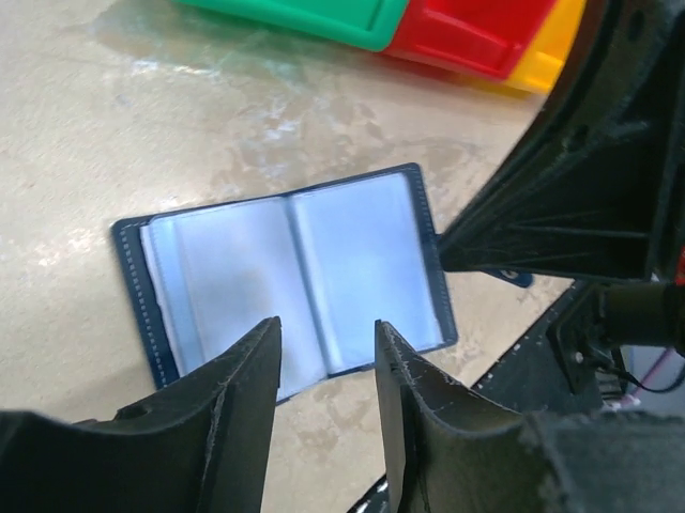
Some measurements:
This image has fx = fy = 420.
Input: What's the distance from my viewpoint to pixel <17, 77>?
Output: 6.2 inches.
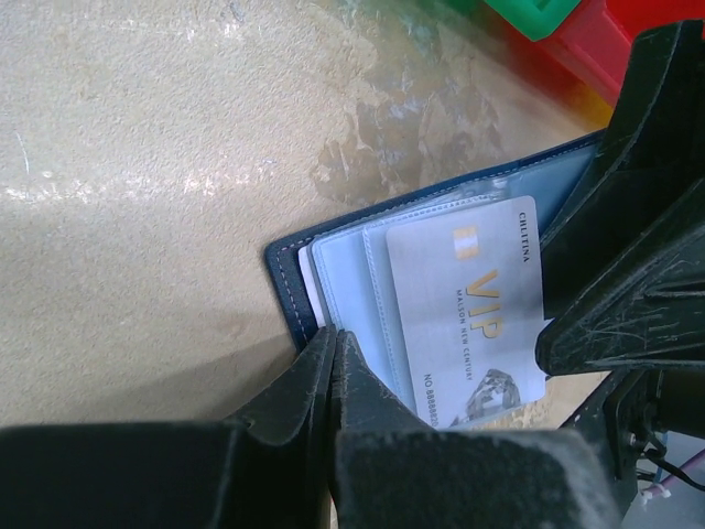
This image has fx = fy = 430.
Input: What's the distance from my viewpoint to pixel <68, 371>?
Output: 4.1 inches.
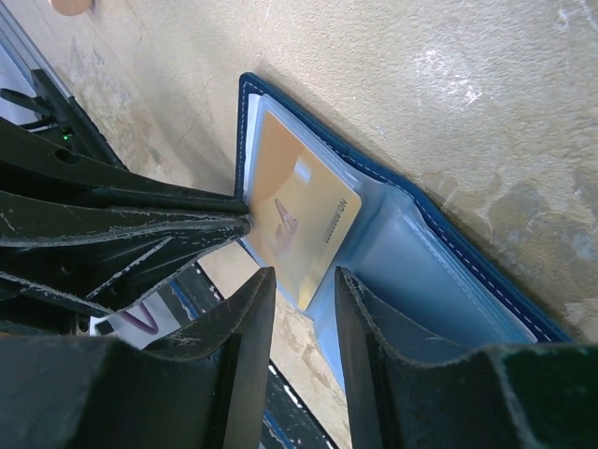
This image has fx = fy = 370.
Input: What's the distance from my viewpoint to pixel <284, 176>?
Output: 5.9 inches.
